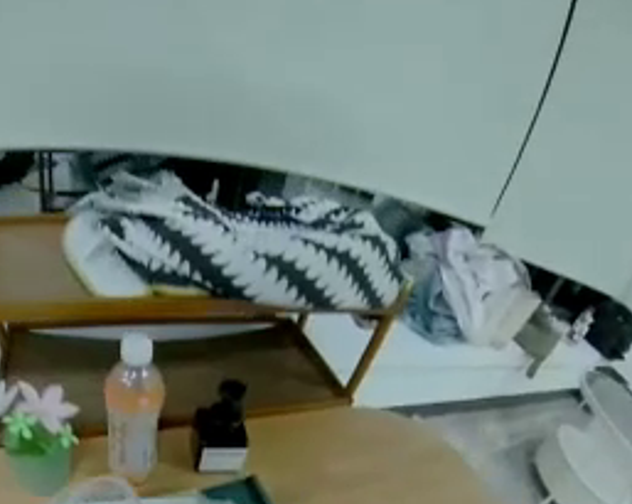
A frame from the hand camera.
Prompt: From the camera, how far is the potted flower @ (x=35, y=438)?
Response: 28.1cm

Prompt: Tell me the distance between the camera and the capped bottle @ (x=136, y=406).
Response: 31.8cm

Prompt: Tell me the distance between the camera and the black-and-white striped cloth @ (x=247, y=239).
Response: 48.6cm

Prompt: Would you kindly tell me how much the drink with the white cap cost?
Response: Sorry, I can't tell its price.

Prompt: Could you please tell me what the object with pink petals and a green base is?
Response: It looks like a small potted flower, possibly an artificial one.

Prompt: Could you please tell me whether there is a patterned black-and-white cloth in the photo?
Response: Yes, there is a patterned black-and-white cloth in view.

